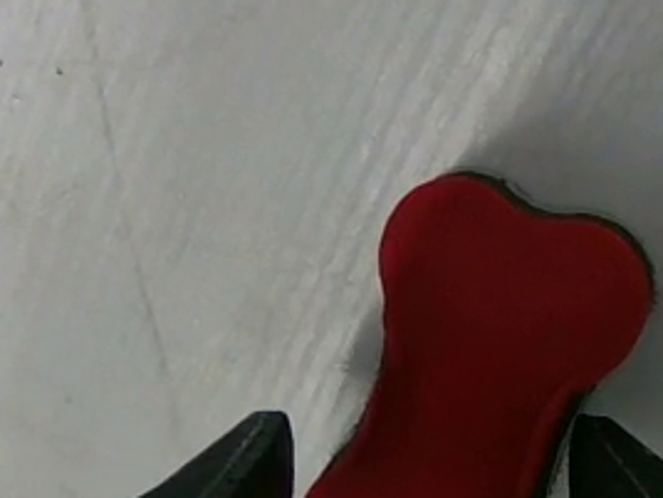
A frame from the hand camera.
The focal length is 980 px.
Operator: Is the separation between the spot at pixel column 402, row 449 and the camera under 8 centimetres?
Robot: No.
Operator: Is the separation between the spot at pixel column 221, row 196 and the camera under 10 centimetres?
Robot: No.
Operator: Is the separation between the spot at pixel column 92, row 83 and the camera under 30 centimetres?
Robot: Yes.
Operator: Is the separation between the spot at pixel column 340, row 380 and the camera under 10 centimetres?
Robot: No.
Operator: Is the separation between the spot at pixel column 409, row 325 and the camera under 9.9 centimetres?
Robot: No.
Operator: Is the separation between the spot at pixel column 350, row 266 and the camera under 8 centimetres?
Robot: No.
